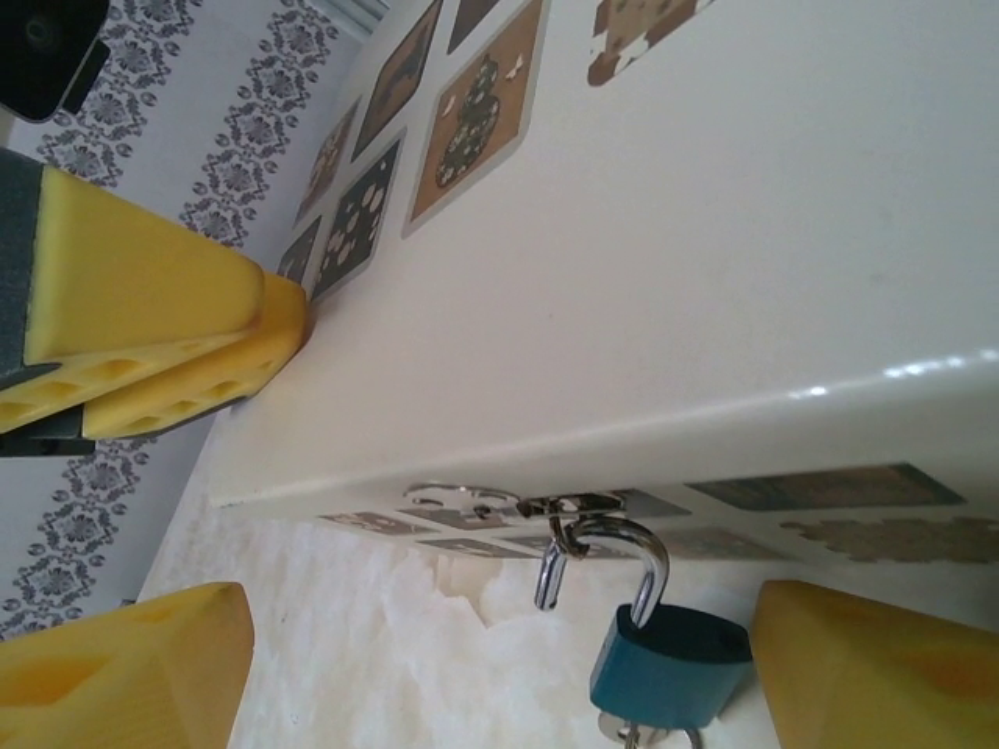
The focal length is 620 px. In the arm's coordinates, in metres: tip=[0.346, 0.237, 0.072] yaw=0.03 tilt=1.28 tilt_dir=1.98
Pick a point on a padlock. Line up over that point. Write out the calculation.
Padlock: at (671, 663)
Going straight down, the gripper lands at: (630, 642)
Gap right in the image ~ 0.004 m
Gap up in the image ~ -0.003 m
Image right, in the arm's axes = (cos(yaw), sin(yaw)) = (cos(0.03), sin(0.03)) = (1.000, 0.030)
Image up, in the arm's axes = (-sin(yaw), cos(yaw)) = (-0.030, 1.000)
Move = gap right * image right + gap up * image up = 0.004 * (1.000, 0.030) + (-0.003) * (-0.030, 1.000) = (0.004, -0.003) m
Target = tip + move = (0.346, 0.237) + (0.004, -0.003) = (0.350, 0.234) m
Length of the move = sqrt(0.004**2 + (-0.003)**2) = 0.005 m
Already lined up (within 0.02 m)? 0.005 < 0.02, so yes
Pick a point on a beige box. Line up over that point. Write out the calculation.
Beige box: at (656, 266)
Going straight down, the gripper lands at: (630, 642)
Gap right in the image ~ 0.052 m
Gap up in the image ~ 0.015 m
Image right, in the arm's axes = (cos(yaw), sin(yaw)) = (cos(0.03), sin(0.03)) = (1.000, 0.030)
Image up, in the arm's axes = (-sin(yaw), cos(yaw)) = (-0.030, 1.000)
Move = gap right * image right + gap up * image up = 0.052 * (1.000, 0.030) + 0.015 * (-0.030, 1.000) = (0.052, 0.017) m
Target = tip + move = (0.346, 0.237) + (0.052, 0.017) = (0.398, 0.254) m
Length of the move = sqrt(0.052**2 + 0.017**2) = 0.055 m
Already lined up (within 0.02 m)? 0.055 >= 0.02, so no
